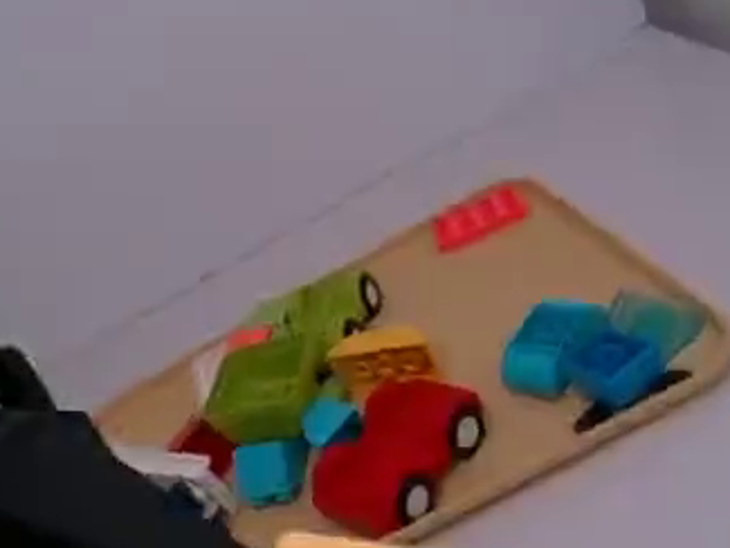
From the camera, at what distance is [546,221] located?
2.009ft

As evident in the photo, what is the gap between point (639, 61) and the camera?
75.0 cm

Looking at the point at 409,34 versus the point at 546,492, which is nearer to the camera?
the point at 546,492

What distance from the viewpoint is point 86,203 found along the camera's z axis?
0.730 m

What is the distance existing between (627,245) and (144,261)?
413 mm

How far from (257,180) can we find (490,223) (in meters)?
0.225

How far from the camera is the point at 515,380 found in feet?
1.577

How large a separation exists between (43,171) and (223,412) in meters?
0.317

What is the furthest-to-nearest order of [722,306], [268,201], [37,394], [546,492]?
[268,201] → [722,306] → [546,492] → [37,394]

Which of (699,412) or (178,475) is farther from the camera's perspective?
(178,475)

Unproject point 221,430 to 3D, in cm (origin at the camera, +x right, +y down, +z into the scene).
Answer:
(-8.5, 9.2, 51.4)

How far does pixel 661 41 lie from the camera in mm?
762

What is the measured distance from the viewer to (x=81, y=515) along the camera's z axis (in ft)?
0.388

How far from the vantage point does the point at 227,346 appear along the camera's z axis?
0.595 meters

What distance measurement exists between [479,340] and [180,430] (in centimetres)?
21.3

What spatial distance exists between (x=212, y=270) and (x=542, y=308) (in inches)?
14.47

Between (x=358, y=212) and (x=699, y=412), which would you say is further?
(x=358, y=212)

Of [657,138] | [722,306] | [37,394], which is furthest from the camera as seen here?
[657,138]

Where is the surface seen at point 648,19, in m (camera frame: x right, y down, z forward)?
(0.242, -0.220, 0.814)

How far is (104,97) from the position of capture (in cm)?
69.9

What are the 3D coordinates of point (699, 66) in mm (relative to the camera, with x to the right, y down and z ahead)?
(245, -153, 699)

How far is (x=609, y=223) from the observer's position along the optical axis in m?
0.584

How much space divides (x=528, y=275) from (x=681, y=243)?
0.289 ft
